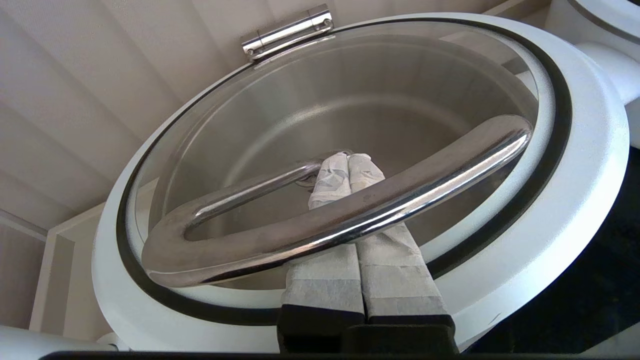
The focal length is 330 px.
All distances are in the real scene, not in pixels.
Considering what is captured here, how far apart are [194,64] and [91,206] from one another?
0.28m

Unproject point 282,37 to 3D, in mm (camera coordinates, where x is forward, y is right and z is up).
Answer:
(392, -46, 178)

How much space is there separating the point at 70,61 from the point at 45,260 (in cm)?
26.4

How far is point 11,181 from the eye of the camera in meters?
0.42

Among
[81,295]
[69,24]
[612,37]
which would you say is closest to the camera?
[612,37]

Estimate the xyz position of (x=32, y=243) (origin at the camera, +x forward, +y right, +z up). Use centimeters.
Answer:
(46.6, -41.8, -8.4)

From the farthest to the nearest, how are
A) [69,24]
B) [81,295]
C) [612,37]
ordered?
[81,295] > [69,24] > [612,37]

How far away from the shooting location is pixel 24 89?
36.0 centimetres

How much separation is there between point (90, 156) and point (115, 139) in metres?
0.04

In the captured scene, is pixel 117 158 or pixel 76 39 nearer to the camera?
pixel 76 39

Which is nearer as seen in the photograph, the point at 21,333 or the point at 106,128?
the point at 21,333

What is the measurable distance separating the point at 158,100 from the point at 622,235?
52.4 centimetres

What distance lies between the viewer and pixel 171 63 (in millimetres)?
392

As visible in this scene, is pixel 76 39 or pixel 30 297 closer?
pixel 76 39

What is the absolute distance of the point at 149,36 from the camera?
1.202ft

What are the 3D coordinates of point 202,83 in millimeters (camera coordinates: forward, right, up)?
(421, -154, 132)

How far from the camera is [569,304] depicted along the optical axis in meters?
0.27

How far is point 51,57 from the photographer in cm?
34.9

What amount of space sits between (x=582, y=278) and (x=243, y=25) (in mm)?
437

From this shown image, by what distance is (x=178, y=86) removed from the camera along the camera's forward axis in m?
0.41

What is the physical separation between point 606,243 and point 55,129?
610mm

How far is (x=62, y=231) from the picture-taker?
0.46 metres

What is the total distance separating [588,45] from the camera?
28.6 cm
